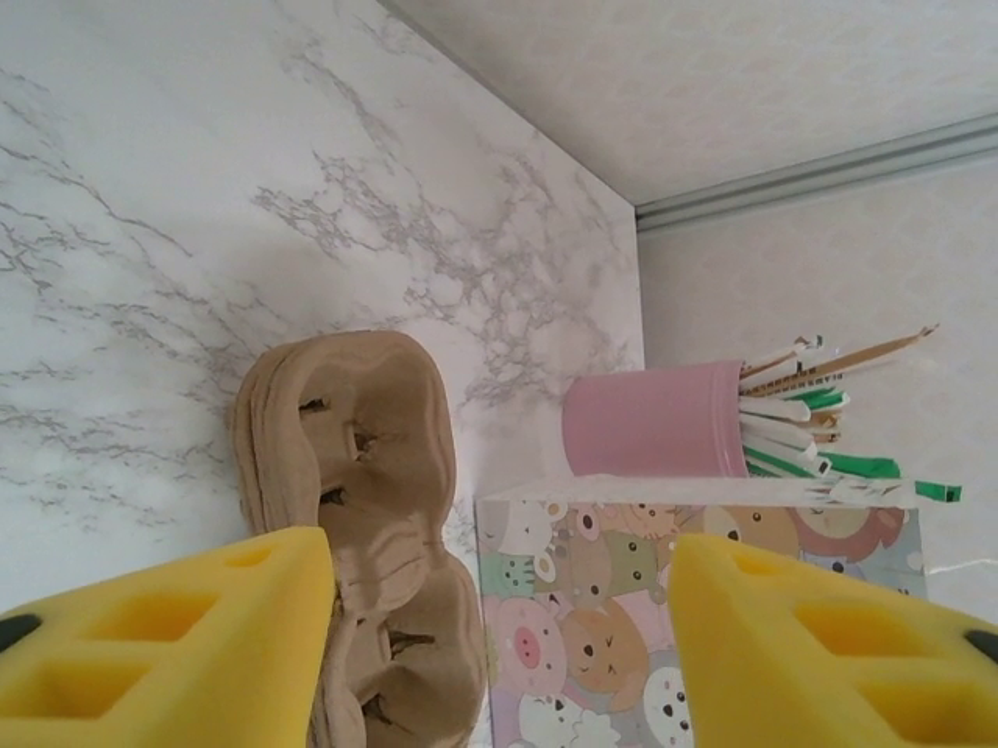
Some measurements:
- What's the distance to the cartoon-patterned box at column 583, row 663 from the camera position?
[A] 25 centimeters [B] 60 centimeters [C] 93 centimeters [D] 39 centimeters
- D
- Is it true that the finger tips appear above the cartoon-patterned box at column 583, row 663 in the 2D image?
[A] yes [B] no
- A
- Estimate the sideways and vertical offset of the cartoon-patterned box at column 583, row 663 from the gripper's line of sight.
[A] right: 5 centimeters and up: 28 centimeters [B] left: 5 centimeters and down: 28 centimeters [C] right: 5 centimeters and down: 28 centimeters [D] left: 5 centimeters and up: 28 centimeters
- C
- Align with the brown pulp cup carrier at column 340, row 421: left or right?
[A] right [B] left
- B
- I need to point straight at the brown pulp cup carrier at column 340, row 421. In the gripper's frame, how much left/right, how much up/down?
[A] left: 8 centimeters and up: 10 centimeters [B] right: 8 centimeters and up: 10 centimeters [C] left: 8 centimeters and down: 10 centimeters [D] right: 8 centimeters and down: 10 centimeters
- C
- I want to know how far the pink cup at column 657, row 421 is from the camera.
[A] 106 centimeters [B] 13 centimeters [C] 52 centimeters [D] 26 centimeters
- C
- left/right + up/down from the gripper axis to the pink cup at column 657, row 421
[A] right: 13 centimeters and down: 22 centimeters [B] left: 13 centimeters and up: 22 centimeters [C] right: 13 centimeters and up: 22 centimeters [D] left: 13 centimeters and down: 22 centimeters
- A
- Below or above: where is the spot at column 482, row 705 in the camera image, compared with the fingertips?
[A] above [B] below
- B
